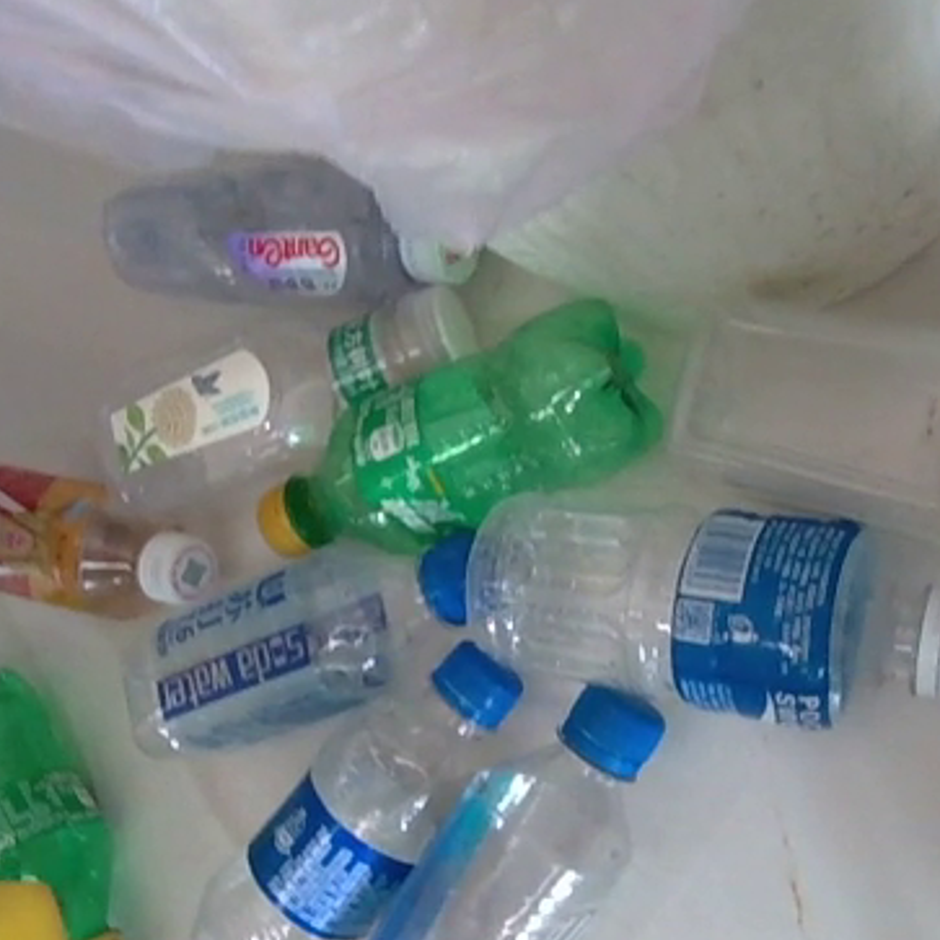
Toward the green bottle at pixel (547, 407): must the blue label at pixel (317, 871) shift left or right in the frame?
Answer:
right
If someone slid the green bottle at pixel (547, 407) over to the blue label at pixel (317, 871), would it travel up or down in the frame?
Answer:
down
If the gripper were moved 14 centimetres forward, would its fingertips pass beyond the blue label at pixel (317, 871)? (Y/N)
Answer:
N
